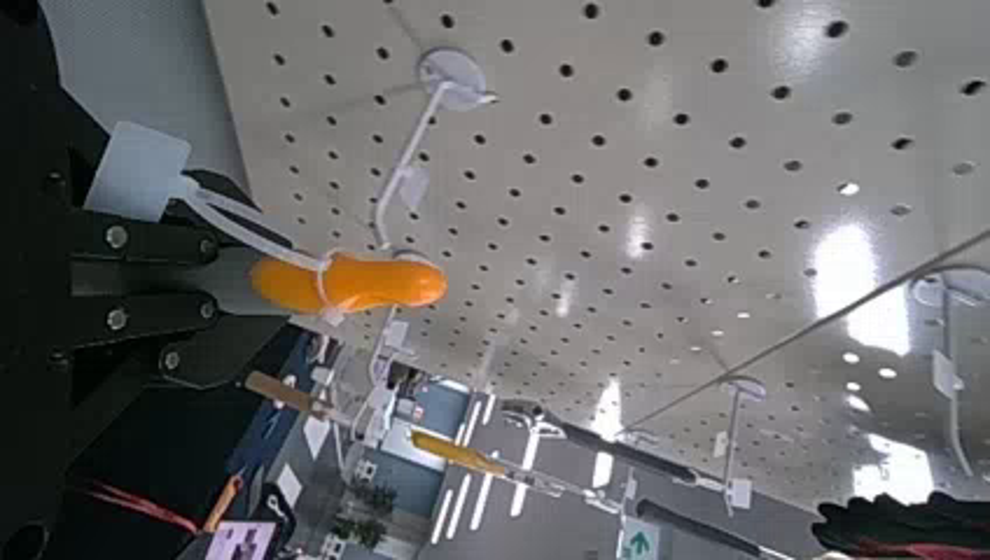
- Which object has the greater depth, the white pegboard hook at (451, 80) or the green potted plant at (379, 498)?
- The green potted plant.
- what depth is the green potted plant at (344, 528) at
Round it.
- Around 417 cm.
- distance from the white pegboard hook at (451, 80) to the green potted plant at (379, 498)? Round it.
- Around 464 cm.
